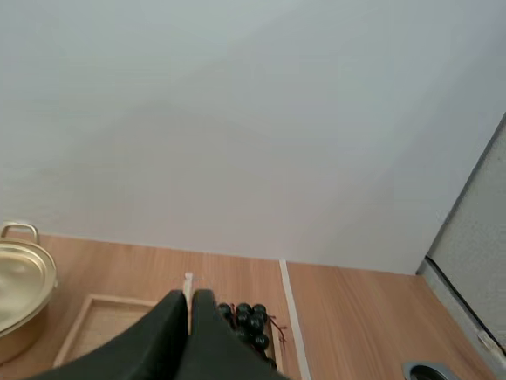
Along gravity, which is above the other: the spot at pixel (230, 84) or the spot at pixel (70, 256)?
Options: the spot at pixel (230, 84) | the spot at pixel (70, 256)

the spot at pixel (230, 84)

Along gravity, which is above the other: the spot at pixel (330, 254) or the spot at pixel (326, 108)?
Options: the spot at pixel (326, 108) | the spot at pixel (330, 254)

the spot at pixel (326, 108)

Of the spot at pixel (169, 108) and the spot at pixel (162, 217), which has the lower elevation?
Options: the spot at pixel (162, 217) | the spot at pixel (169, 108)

the spot at pixel (162, 217)

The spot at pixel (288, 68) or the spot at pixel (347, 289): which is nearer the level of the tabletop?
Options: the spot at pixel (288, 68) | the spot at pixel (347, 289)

the spot at pixel (347, 289)

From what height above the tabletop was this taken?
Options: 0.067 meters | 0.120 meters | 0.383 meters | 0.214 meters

0.383 meters

